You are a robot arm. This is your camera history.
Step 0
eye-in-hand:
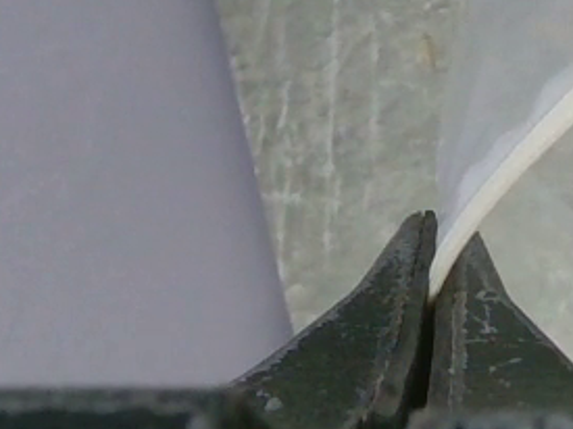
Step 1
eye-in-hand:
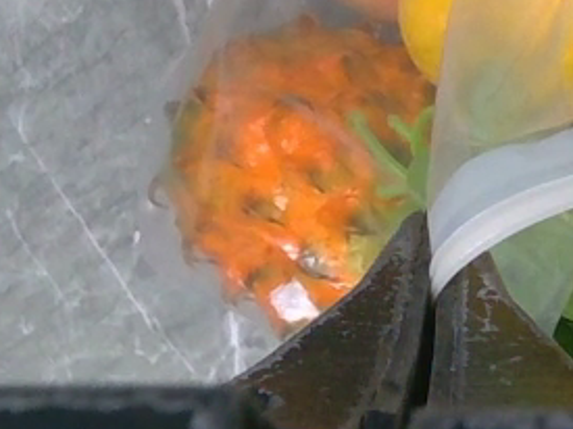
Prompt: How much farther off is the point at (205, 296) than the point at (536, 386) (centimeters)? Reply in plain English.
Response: Approximately 29.3 centimetres.

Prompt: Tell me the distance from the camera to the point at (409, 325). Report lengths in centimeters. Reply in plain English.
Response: Close to 9.8 centimetres.

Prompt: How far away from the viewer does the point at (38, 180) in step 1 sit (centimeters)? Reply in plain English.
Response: It's 37.4 centimetres away.

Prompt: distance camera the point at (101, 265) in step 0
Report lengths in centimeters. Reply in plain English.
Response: Depth: 60.5 centimetres.

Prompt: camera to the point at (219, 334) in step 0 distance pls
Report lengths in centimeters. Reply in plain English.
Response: Roughly 65.1 centimetres.

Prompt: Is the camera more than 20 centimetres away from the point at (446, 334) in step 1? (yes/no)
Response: No.

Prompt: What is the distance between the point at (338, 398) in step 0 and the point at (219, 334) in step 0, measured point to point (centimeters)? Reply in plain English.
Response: The distance is about 57.7 centimetres.

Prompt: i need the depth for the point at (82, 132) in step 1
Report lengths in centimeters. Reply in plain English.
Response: Close to 36.8 centimetres.

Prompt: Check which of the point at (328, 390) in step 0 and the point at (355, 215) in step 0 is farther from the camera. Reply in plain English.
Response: That would be the point at (355, 215) in step 0.

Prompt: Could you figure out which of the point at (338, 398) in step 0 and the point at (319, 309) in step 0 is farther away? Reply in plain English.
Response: the point at (319, 309) in step 0

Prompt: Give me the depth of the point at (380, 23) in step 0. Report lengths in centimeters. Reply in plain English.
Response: That's 50.7 centimetres.

